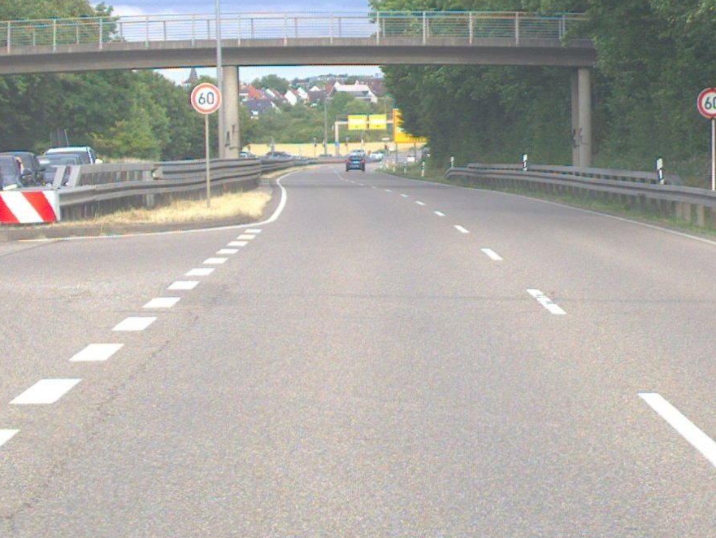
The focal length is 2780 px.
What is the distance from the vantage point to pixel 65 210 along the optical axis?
151 ft

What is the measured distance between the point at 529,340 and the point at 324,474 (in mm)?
8676

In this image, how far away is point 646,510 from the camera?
1157cm

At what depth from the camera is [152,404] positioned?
1615 cm

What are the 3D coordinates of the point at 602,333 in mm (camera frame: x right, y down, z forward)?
(1952, 512, 22230)

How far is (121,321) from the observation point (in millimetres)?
23623

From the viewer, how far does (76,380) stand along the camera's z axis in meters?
17.7

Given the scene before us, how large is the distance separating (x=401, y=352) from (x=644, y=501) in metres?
8.23

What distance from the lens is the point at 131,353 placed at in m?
20.0

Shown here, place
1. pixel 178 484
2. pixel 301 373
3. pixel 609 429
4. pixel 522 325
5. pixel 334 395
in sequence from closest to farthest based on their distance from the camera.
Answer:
1. pixel 178 484
2. pixel 609 429
3. pixel 334 395
4. pixel 301 373
5. pixel 522 325

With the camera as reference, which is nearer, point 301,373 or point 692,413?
point 692,413

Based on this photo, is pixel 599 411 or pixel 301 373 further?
pixel 301 373

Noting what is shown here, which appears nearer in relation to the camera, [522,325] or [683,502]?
[683,502]

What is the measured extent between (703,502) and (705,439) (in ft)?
8.44

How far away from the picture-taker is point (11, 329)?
895 inches

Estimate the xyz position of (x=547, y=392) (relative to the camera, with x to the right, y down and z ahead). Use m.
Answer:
(1.16, 0.75, 17.03)

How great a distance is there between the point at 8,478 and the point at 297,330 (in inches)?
387

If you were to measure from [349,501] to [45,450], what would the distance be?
2.51m

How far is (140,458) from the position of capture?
13.4 metres

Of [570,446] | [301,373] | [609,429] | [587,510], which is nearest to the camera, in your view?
[587,510]

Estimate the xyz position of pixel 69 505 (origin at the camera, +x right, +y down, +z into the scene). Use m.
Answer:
(-1.21, 0.98, 11.73)

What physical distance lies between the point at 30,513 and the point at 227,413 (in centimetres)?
424

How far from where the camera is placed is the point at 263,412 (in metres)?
15.6
